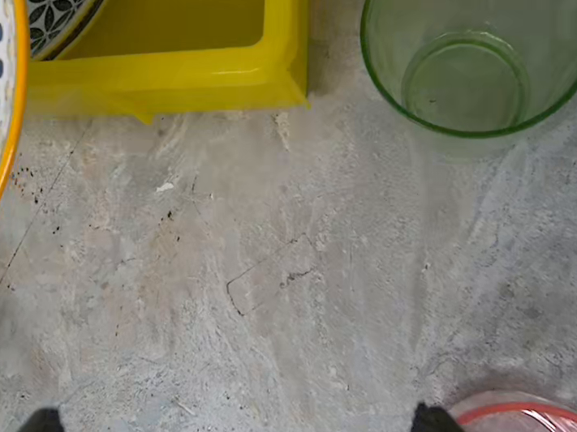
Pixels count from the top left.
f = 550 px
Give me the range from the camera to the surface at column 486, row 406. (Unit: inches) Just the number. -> 11
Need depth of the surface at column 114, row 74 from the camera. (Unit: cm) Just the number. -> 23
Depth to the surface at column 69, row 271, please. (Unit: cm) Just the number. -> 34
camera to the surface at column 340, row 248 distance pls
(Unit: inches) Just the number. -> 12
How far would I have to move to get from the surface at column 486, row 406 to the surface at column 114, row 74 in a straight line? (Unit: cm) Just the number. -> 22
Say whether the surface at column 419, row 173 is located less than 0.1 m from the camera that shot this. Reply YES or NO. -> NO
